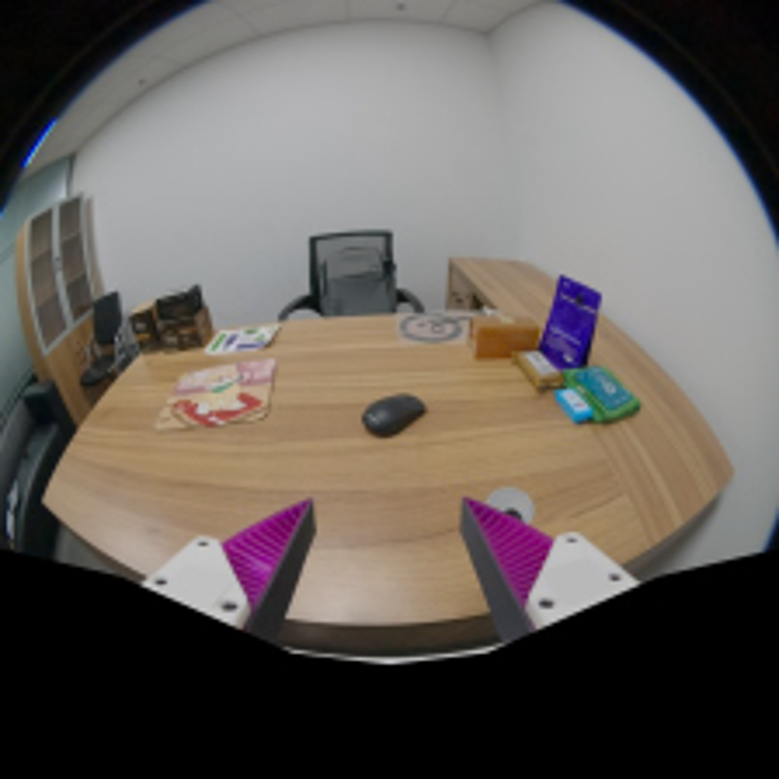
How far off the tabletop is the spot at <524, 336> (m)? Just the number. 0.054
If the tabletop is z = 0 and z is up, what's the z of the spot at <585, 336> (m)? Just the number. 0.095
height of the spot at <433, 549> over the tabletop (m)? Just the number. 0.000
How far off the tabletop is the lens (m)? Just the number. 0.340
